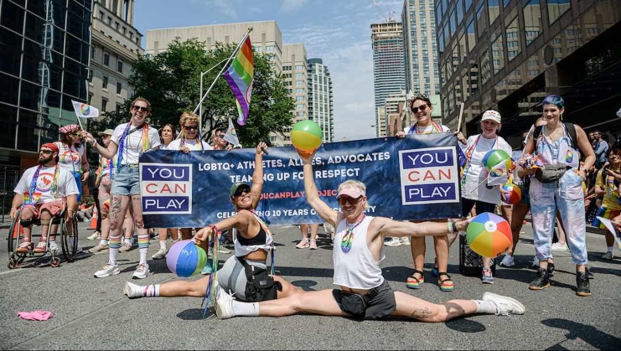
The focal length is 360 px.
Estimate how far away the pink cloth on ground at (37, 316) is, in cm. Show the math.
Edges: (17, 315), (53, 315)
True size ≈ 30.5 cm
Apparent size = 53 - 17 = 36 px
Distance from the camera = focal length × true size / apparent size = 360 × 30.5 / 36 = 305.0 cm
